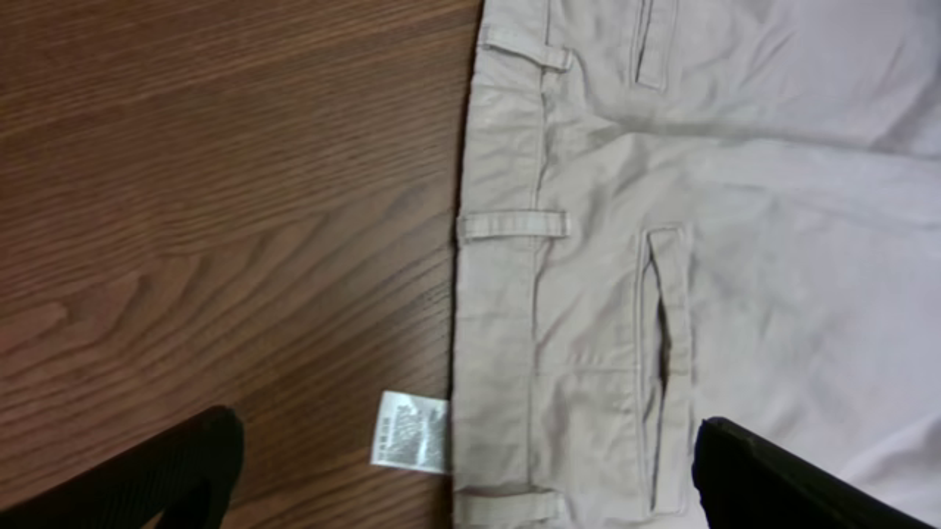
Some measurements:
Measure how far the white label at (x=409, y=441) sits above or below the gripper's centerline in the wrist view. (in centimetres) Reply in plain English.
Target offset 11.4 centimeters down.
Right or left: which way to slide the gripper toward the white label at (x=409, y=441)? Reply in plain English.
Left, that's it.
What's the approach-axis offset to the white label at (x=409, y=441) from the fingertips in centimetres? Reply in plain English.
Roughly 10.7 centimeters.
